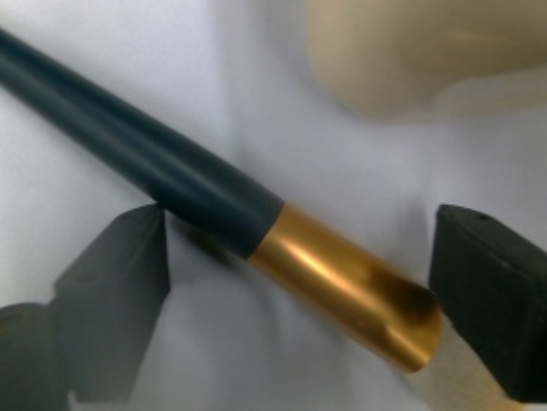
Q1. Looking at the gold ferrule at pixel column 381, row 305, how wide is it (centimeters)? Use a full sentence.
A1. The width of the gold ferrule at pixel column 381, row 305 is 1.5 centimeters.

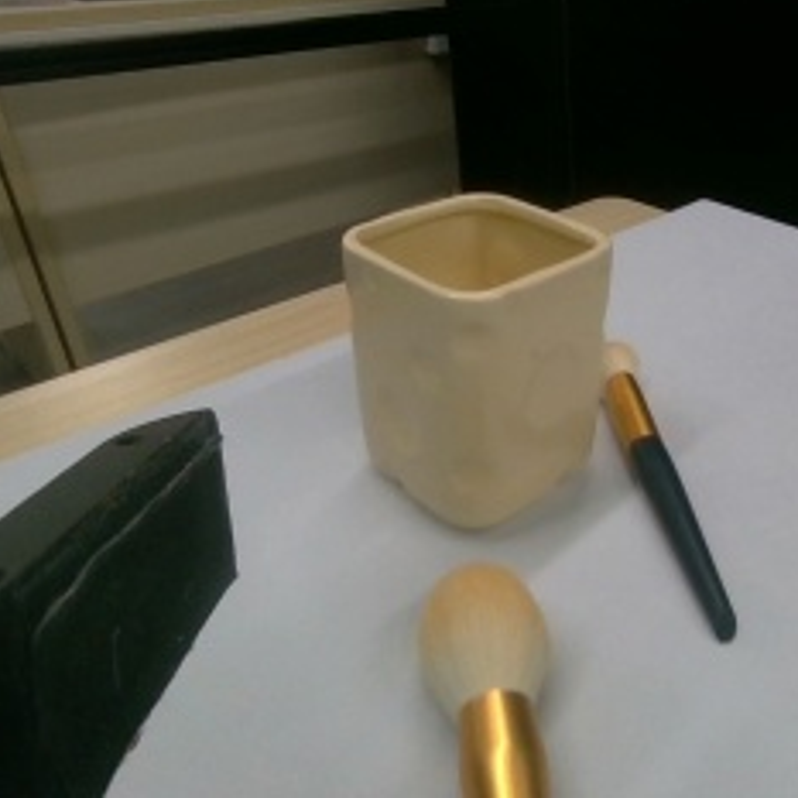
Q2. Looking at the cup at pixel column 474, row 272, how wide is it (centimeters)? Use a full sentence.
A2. The width of the cup at pixel column 474, row 272 is 9.3 centimeters.

